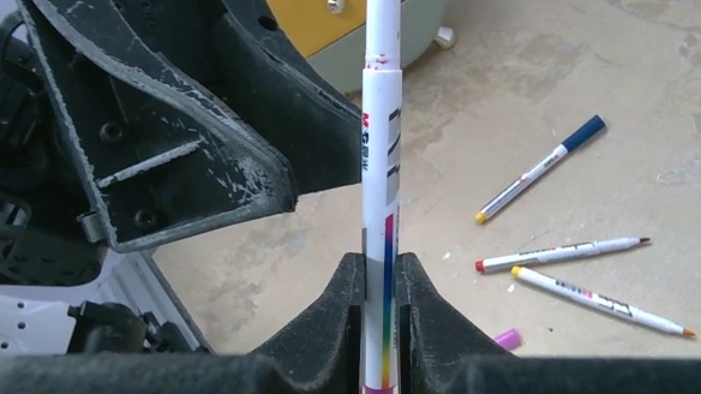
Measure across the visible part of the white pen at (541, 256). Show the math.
Physical size ~ 13.5 cm
Opposite edges: (475, 267), (649, 239)
Size in pixels = sqrt((649 - 475)**2 + (267 - 239)**2) = 176 px
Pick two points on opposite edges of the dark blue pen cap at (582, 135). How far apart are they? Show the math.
Physical size ~ 3.9 cm
Opposite edges: (567, 148), (602, 119)
Size in pixels = sqrt((602 - 567)**2 + (148 - 119)**2) = 45 px
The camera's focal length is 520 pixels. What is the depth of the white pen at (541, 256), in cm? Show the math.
Depth = focal length * physical size / size in pixels = 520 * 13.5 / 176 = 39.9 cm
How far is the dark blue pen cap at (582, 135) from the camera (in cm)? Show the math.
Depth = focal length * physical size / size in pixels = 520 * 3.9 / 45 = 45.1 cm
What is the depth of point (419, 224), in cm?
50.7
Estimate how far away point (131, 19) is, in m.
0.18
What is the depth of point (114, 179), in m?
0.16
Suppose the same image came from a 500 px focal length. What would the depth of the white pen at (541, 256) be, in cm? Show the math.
Depth = focal length * physical size / size in pixels = 500 * 13.5 / 176 = 38.4 cm
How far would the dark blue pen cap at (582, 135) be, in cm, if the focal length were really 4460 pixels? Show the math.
Depth = focal length * physical size / size in pixels = 4460 * 3.9 / 45 = 386.5 cm
